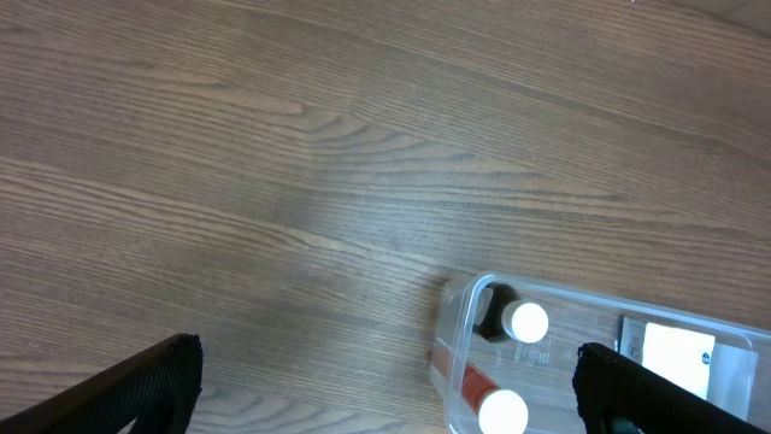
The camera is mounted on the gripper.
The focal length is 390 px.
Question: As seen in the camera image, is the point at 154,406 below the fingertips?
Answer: Yes.

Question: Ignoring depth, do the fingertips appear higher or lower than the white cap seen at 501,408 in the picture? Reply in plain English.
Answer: The fingertips are higher in the picture.

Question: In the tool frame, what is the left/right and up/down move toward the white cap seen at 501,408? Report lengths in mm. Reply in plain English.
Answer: The gripper should go 75 mm to the right and 149 mm down.

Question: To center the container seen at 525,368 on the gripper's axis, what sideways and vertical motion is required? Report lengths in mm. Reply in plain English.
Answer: The alignment correction needed for the container seen at 525,368 in gripper coordinates is 146 mm to the right and 251 mm down.

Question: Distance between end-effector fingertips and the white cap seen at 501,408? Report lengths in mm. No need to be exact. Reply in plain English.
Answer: 195 mm, roughly.

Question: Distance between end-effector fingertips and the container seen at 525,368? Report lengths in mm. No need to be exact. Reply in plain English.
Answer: 370 mm, roughly.

